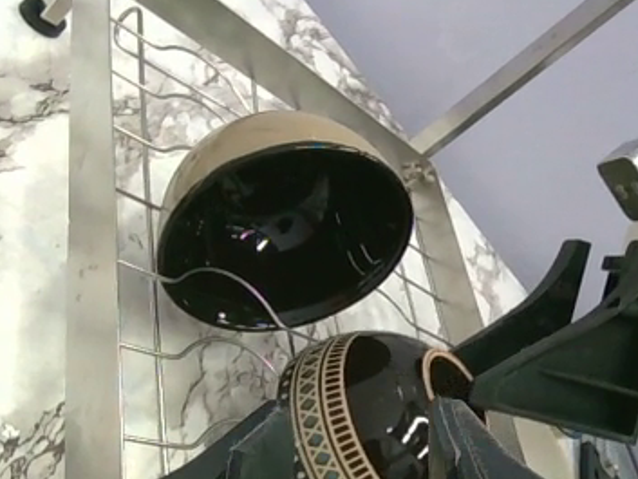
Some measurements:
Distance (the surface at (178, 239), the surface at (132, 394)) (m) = 0.08
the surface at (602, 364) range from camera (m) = 0.32
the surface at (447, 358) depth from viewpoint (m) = 0.32
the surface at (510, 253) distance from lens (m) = 0.84
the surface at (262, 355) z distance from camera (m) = 0.40
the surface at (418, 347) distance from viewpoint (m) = 0.31
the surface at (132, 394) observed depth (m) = 0.32
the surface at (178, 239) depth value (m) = 0.31
